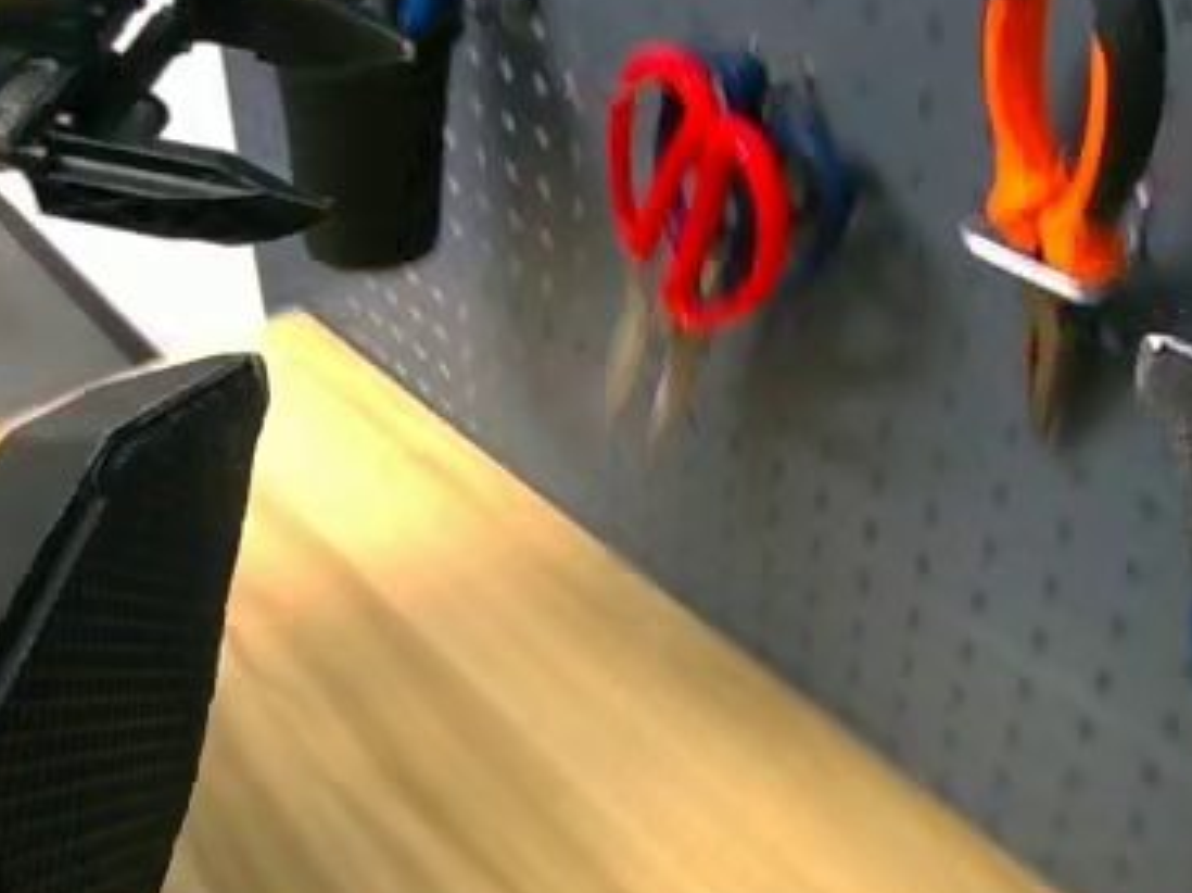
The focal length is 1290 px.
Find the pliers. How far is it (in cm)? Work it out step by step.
Pixel: (1056, 229)
Edges: (996, 174), (1142, 187)
Apparent span = sqrt((1142 - 996)**2 + (187 - 174)**2) = 147 px
Actual span ~ 3.6 cm
Depth = focal length * actual span / apparent span = 1290 * 3.6 / 147 = 31.6 cm
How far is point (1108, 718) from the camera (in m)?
0.438
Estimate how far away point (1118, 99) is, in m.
0.286
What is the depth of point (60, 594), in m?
0.068
